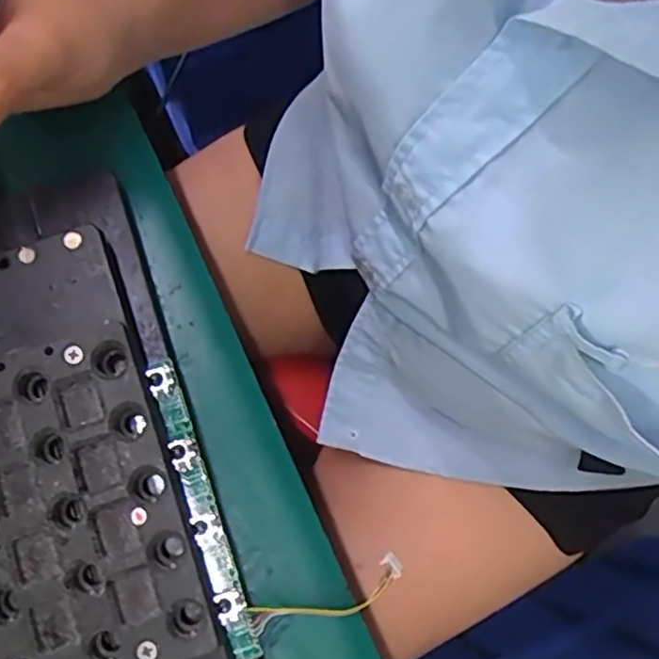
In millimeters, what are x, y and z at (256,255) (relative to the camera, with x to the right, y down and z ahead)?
(-50, -50, 459)

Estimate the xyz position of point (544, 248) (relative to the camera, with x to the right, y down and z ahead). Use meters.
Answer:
(0.075, -0.028, 0.247)

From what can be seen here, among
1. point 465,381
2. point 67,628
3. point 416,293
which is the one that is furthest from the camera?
point 465,381

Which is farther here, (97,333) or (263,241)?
(263,241)

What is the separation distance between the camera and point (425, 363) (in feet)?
1.362

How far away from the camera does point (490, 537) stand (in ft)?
1.587

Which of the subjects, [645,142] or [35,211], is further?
[35,211]

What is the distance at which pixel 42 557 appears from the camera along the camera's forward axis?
0.244 meters

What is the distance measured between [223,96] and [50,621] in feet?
1.878

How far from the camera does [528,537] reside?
486 mm

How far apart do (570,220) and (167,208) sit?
7.03 inches

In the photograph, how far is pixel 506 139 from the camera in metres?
0.254

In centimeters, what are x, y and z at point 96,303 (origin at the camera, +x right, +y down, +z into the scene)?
(-9.2, -1.0, 26.1)

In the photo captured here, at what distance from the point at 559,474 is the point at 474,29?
0.969 ft

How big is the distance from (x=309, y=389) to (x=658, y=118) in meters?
0.436

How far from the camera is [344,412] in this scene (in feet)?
1.562

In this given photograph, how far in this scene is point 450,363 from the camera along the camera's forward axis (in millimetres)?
400

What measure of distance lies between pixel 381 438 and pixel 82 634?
266 mm

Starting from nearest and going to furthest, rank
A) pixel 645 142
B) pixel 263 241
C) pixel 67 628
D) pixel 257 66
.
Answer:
1. pixel 645 142
2. pixel 67 628
3. pixel 263 241
4. pixel 257 66

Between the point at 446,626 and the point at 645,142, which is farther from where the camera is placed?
the point at 446,626

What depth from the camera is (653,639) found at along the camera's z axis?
0.698 m

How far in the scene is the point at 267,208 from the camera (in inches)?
18.05
